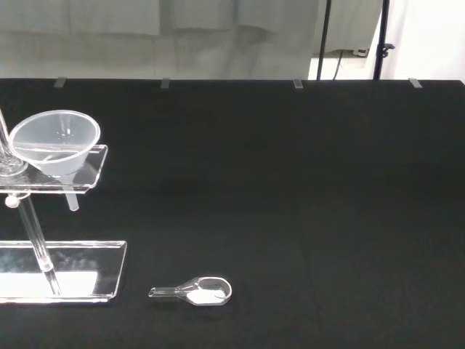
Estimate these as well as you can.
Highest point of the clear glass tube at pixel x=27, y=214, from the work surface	124 millimeters.
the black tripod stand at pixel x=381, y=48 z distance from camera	1285 millimeters.
